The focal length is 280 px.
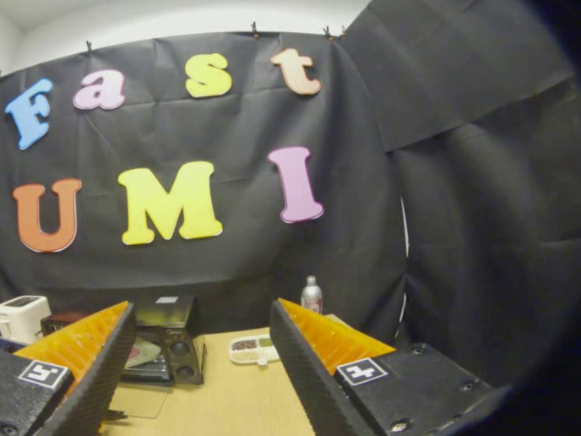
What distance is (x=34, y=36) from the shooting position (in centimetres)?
82.9

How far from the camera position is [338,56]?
3.619 feet

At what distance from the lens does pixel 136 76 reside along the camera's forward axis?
84.5 cm

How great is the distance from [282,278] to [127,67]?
45.72 inches

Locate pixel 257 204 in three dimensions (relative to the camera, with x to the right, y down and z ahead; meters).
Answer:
(-0.110, -0.050, 0.927)

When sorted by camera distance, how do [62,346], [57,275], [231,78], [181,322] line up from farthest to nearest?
[231,78]
[57,275]
[181,322]
[62,346]

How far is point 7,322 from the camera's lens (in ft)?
1.332

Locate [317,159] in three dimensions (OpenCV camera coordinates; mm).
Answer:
(107, -241, 995)

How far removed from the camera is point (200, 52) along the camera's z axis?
0.932 m

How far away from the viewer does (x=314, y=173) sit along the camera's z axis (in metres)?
0.988

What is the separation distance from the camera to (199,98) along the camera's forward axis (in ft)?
3.012

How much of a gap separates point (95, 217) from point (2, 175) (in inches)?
20.58

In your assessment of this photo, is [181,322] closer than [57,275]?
Yes

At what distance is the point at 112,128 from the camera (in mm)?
803

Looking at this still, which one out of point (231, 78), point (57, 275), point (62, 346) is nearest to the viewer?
point (62, 346)

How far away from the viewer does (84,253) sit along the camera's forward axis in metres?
0.732

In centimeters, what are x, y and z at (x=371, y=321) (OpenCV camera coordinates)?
(36.3, 47.0, 102.0)

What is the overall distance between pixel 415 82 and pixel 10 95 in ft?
5.696

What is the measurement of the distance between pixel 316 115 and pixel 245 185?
43.8 centimetres

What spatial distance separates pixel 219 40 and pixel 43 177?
1.029 m

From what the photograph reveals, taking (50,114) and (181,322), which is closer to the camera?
(181,322)

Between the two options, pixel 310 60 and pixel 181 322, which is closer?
pixel 181 322

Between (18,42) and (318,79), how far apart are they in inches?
86.70
